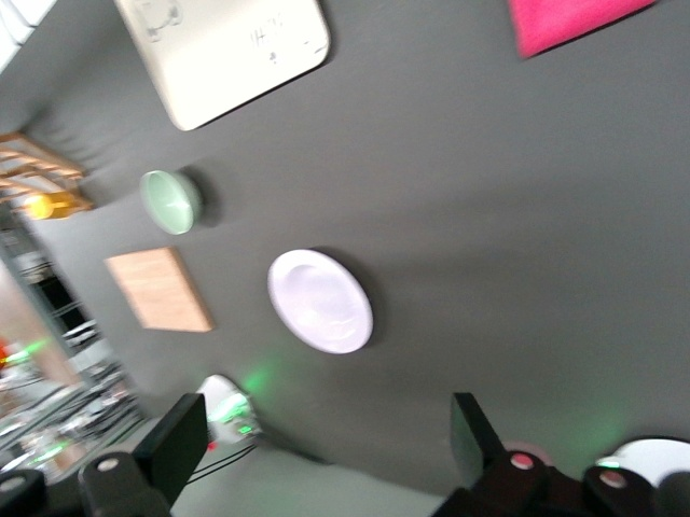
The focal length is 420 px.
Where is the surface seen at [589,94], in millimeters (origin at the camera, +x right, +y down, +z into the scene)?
(249, -172, 429)

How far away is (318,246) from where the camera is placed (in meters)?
0.743

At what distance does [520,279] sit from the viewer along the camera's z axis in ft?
1.847

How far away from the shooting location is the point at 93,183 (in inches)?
42.26

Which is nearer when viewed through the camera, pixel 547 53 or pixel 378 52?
pixel 547 53

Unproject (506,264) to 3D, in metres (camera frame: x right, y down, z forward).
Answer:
(0.213, 0.006, 0.565)

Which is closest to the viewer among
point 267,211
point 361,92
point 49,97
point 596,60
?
point 596,60

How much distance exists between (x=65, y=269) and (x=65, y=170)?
1.796ft

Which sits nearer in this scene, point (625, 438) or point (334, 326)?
point (625, 438)

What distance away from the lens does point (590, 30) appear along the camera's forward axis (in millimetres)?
399

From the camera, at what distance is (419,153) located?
1.831ft

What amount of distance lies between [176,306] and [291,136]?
675 millimetres

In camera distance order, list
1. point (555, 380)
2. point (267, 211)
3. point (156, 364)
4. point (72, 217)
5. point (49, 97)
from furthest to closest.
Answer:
point (156, 364) → point (72, 217) → point (49, 97) → point (267, 211) → point (555, 380)

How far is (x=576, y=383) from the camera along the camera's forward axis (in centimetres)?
58.9

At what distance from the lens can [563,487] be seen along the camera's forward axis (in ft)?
0.333

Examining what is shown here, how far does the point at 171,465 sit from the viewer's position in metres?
0.122

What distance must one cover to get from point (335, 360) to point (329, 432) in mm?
261

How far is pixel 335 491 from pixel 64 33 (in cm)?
118.0

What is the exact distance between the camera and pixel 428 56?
0.495 m

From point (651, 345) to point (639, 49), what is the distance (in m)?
0.341

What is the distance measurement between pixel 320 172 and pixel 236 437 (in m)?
0.850

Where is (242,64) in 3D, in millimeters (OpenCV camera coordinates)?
(-166, -304, 643)

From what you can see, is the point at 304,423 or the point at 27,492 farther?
the point at 304,423
